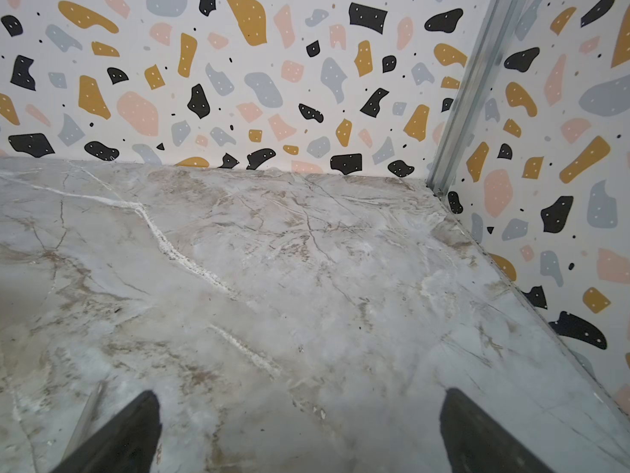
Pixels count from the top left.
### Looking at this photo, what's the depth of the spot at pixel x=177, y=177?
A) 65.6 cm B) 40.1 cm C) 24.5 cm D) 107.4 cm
B

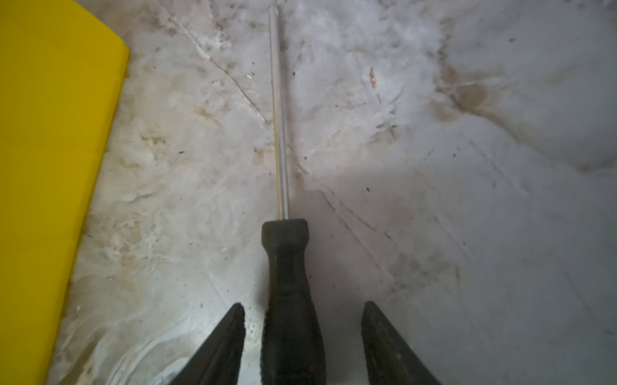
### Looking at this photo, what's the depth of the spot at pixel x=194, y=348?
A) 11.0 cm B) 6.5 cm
A

